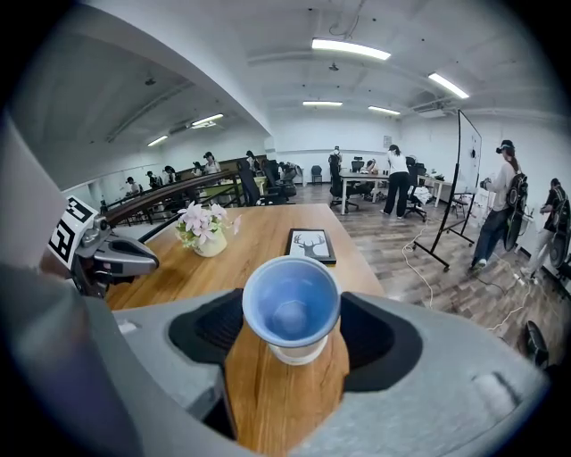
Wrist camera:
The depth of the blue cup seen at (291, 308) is 0.10 meters.
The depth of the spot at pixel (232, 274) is 0.36 meters.
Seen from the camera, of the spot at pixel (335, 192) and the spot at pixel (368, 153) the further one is the spot at pixel (368, 153).
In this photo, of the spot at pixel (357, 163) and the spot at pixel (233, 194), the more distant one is the spot at pixel (357, 163).
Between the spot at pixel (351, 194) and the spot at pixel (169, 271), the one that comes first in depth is the spot at pixel (169, 271).
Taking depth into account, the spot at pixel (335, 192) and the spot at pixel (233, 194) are 2.01 meters apart.
